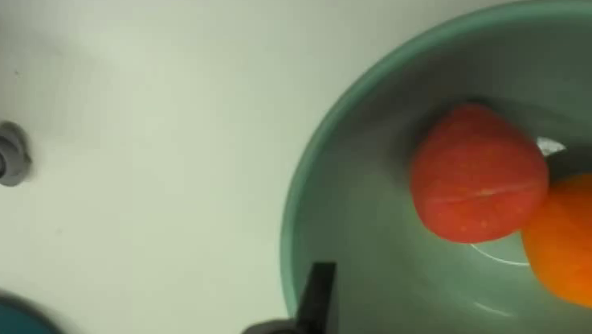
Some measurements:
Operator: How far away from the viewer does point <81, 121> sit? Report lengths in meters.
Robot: 0.313 m.
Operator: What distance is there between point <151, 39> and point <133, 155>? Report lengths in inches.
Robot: 2.3 in.
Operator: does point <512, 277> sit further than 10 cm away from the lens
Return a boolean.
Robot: True
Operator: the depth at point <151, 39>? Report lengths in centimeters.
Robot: 29.1 cm.
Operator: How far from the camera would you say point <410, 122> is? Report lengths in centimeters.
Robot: 22.5 cm.
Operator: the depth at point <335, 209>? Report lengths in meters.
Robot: 0.214 m.
